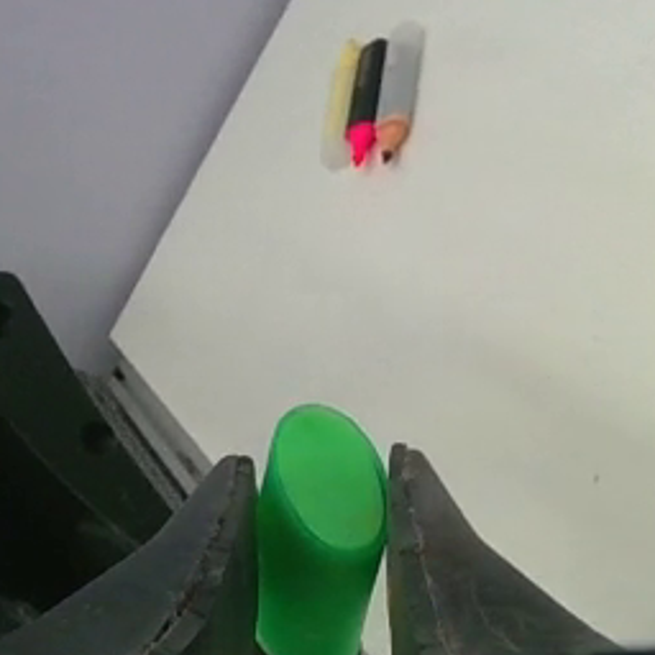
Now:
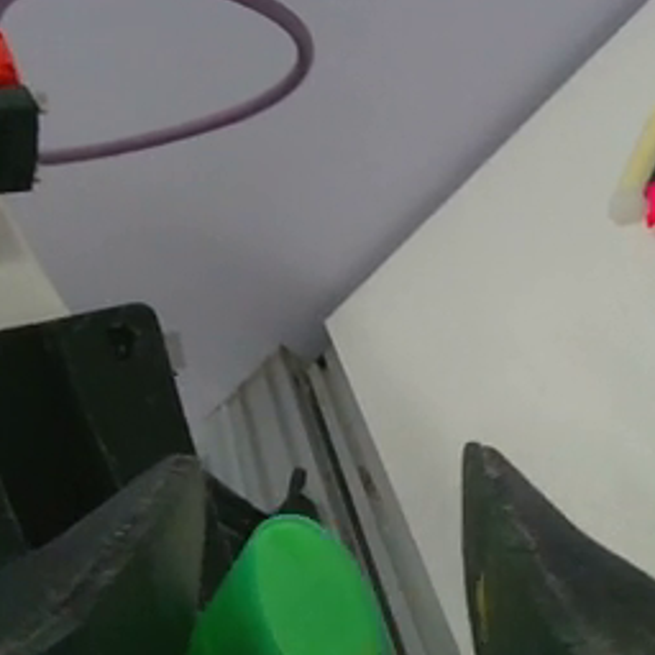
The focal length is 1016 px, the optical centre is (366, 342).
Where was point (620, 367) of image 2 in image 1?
[366, 294]
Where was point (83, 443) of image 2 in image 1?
moved
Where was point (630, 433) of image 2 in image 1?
[388, 347]
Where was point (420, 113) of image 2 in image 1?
[137, 121]
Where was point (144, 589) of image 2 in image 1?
on the gripper
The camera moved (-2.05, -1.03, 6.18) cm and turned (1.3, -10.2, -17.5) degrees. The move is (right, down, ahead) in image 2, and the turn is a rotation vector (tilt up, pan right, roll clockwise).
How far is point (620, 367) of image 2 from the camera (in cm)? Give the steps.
In image 1: (366, 294)
Lens distortion: small
With the camera's turn undone = (366, 294) rotated by (-1.3, 10.2, 17.5) degrees = (557, 346)
Disparity in x = 557 - 620 = -63 px
Pixels from centre = 557 - 366 = 191 px
Depth = (focal length * move right - pixels from centre * move ahead) / disparity = (1016 * (-2.05) - 191 * 6.18) / (-63) = (-2082.8 - 1180.38) / (-63) = -3263.18 / (-63) = 51.8 cm
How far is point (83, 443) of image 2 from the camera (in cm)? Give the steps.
In image 1: it moved, so can't triangulate
Depth by eye ≈ 19.7 cm
